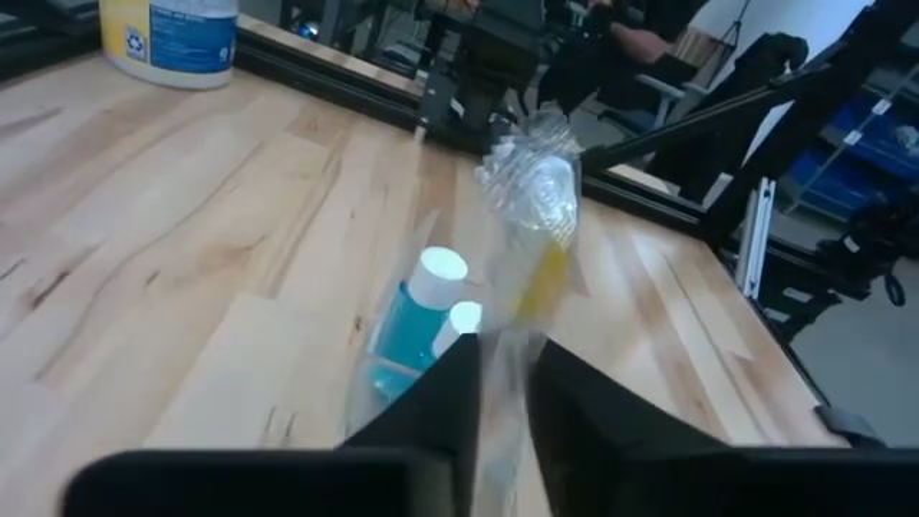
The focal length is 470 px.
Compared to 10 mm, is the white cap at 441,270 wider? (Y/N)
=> Y
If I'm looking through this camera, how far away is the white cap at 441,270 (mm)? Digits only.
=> 210
